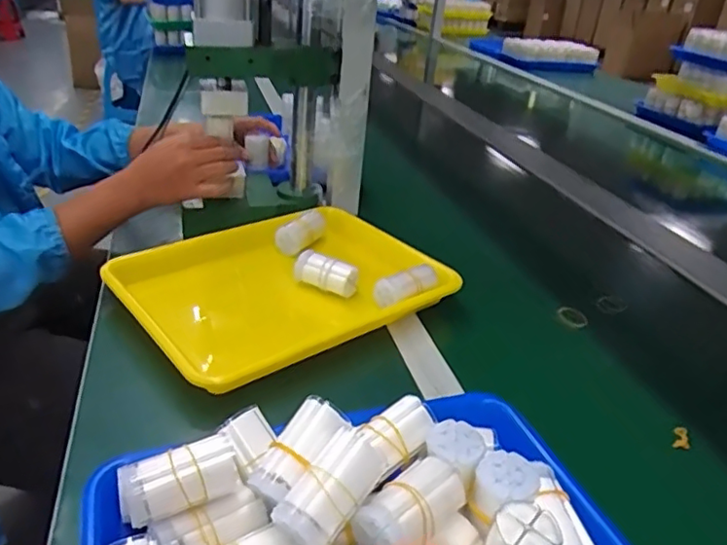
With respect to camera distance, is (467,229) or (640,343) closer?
(640,343)

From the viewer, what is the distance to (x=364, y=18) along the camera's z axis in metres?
0.761

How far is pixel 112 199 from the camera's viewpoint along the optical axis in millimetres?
726

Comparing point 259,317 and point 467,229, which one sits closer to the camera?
point 259,317

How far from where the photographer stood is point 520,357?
2109 mm

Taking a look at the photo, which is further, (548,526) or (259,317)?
(259,317)

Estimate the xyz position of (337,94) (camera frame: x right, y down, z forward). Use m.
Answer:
(-0.035, -0.234, 0.790)

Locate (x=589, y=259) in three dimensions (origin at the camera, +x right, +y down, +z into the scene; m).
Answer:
(0.805, -0.047, 2.204)

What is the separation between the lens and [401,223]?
193.0 centimetres

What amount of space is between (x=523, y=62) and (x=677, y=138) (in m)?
0.881

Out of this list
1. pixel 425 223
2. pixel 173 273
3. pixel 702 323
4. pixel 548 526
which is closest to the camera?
pixel 548 526

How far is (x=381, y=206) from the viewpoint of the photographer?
6.122ft

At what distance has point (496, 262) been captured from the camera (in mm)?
2174

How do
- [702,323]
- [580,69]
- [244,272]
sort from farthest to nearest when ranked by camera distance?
[580,69] → [702,323] → [244,272]

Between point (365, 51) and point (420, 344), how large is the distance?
38.5cm

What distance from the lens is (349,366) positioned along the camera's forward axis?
0.623 meters

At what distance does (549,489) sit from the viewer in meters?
0.416

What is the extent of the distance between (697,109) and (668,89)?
14.1 centimetres

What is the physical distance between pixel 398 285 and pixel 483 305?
1.491 meters

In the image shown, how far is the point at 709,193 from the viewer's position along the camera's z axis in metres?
1.516

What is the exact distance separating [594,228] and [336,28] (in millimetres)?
1614

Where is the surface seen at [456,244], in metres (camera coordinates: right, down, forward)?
(0.323, -0.097, 2.115)

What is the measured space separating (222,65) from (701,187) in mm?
1261
